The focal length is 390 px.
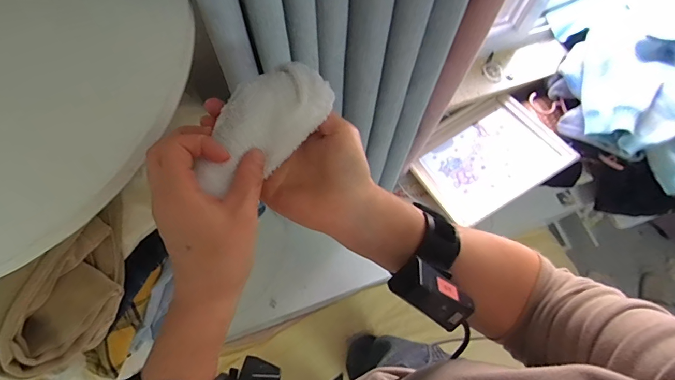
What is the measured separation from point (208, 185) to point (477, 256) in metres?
0.226

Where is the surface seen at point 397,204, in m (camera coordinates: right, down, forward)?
(0.049, 0.012, 0.318)

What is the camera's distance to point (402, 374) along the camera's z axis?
47.5cm

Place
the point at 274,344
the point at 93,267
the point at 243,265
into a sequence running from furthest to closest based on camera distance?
the point at 274,344 > the point at 93,267 > the point at 243,265

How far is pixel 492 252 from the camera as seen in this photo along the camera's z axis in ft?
1.095

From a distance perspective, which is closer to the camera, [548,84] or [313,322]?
[548,84]

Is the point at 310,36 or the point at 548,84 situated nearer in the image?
the point at 310,36

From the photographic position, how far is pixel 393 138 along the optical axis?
28.66 inches

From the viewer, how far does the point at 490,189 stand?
1.030m

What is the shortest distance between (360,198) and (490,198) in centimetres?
81.3

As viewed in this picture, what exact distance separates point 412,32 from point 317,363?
3.533 feet

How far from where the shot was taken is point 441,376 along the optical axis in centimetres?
29.6

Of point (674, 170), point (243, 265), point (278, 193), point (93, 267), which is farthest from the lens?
point (674, 170)

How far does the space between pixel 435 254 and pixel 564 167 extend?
0.869 metres

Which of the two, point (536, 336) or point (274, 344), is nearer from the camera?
point (536, 336)

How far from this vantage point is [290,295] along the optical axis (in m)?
1.010

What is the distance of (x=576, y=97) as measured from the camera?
100.7cm

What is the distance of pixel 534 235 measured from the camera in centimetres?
144.0

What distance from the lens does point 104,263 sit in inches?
17.00

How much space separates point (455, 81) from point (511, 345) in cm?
44.2

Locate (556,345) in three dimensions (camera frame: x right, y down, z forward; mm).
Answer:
(172, 122, 306)

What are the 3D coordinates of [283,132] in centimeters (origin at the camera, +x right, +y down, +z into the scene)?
(-4.2, -4.5, 30.4)

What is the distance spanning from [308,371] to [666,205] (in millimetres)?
1124
